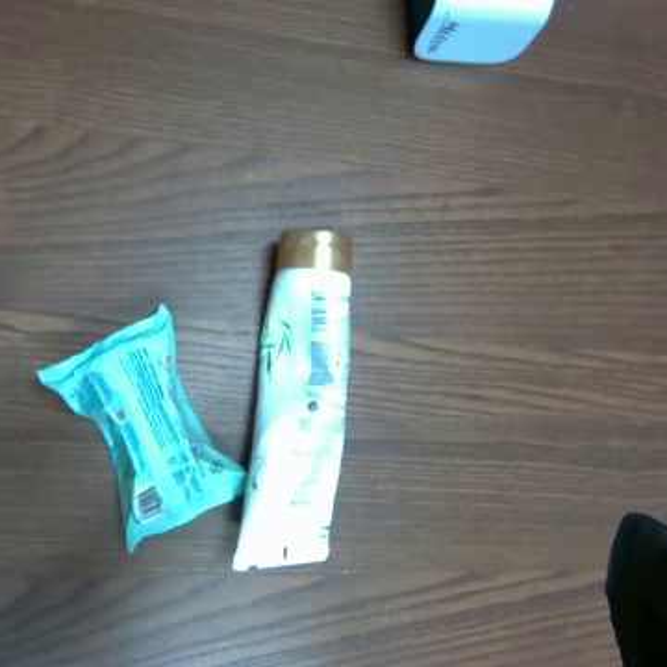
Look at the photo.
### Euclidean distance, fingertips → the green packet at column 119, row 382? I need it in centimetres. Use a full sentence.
Measured from the fingertips, the green packet at column 119, row 382 is 27.3 centimetres away.

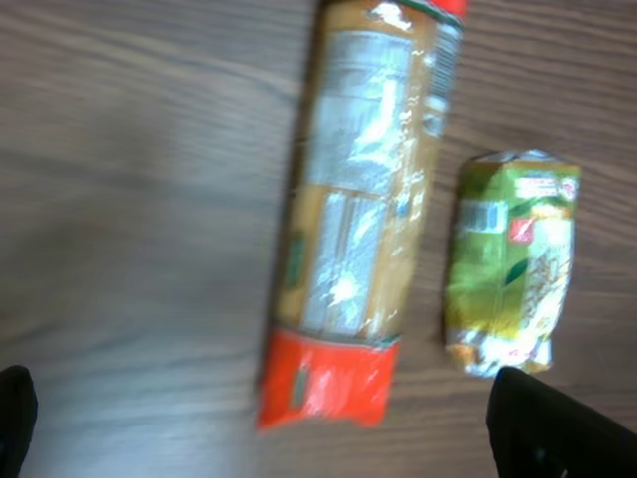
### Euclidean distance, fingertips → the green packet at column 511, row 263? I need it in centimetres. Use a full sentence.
Measured from the fingertips, the green packet at column 511, row 263 is 22.6 centimetres away.

